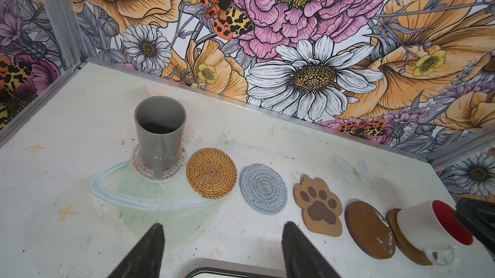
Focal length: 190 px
(1) hmm, the grey cup... left of my hand or right?
Solution: left
(2) Let me know the depth of the grey cup. Use inches. Number only.
Solution: 11.2
